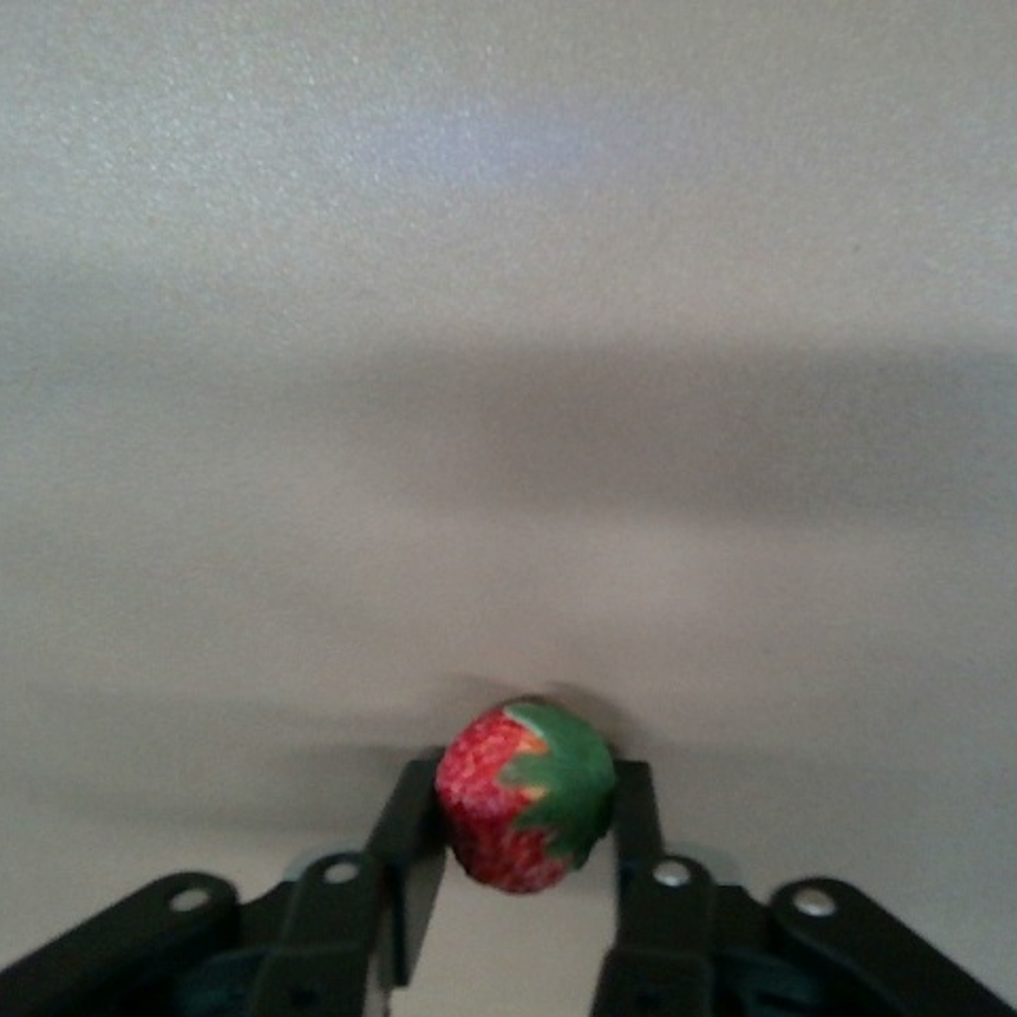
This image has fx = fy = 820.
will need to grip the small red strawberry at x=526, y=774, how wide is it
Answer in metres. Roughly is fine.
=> 0.03 m
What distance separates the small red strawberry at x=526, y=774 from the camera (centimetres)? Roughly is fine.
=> 14 cm
